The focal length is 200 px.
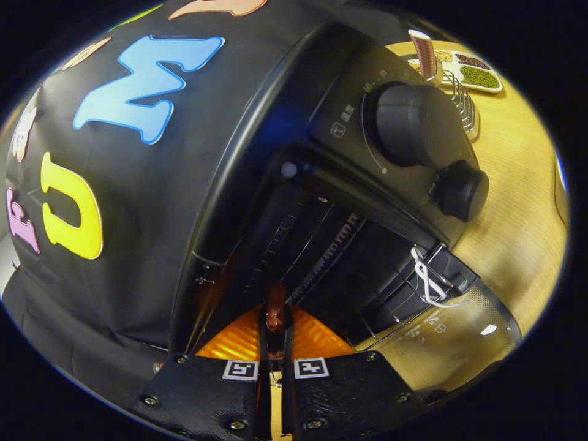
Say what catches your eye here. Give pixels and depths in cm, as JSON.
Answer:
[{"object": "black cloth", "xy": [135, 201], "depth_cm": 32.5}]

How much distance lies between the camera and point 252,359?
0.07 m

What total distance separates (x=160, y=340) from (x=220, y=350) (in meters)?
0.64

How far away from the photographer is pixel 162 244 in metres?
0.38

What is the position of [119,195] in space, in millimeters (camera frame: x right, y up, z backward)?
(-383, 69, -304)

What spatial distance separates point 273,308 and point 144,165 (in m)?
0.40

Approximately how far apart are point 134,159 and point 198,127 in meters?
0.16

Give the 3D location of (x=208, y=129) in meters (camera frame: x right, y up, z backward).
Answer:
(-0.157, 0.200, -0.312)

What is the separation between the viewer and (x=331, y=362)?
60 millimetres

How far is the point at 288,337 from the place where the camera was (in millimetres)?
85

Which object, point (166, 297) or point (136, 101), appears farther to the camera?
point (166, 297)

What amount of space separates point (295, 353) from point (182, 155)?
1.296ft

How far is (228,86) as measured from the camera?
278mm

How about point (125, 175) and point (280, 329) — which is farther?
point (125, 175)

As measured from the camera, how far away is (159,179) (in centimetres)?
32.5

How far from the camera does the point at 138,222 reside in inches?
13.55

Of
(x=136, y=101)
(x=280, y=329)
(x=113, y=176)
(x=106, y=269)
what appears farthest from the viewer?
(x=106, y=269)

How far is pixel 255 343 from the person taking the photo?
79mm
